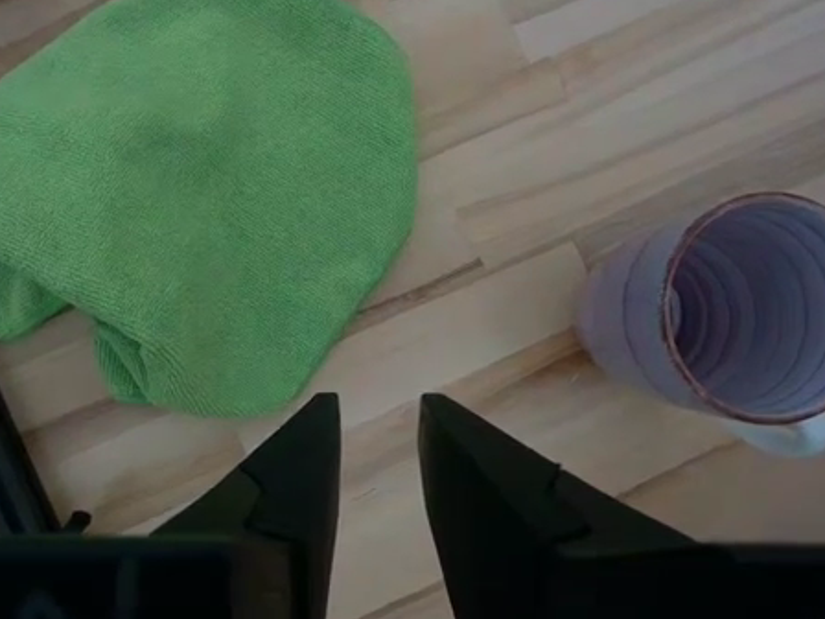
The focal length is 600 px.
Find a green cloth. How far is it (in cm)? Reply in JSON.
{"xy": [179, 190], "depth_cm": 28.5}
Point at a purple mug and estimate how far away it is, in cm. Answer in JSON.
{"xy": [759, 303], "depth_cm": 26.7}
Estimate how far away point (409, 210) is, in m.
0.307
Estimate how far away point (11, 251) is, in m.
0.253
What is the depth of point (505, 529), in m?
0.068
